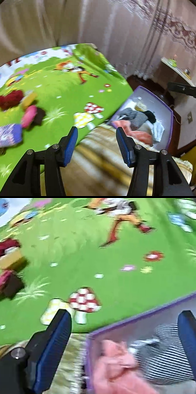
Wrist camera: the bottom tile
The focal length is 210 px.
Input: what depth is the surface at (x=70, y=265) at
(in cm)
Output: 42.9 cm
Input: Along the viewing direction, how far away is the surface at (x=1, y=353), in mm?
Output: 279 mm
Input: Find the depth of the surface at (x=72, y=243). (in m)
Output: 0.470 m
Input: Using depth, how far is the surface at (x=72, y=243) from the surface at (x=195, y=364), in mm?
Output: 427 mm
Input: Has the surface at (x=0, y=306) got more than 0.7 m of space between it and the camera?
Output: no
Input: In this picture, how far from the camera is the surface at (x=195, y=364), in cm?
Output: 8.6 cm
